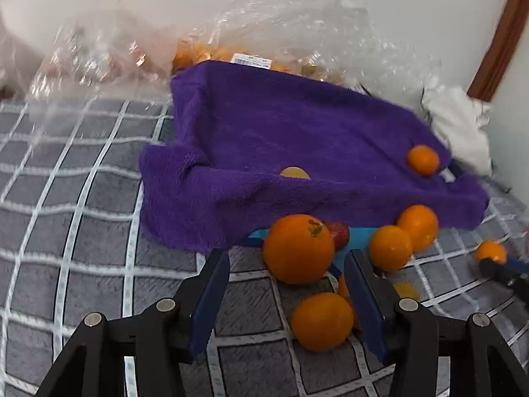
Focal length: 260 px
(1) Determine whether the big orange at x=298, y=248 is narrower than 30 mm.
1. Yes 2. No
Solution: 2
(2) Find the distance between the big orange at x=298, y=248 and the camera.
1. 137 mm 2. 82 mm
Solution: 1
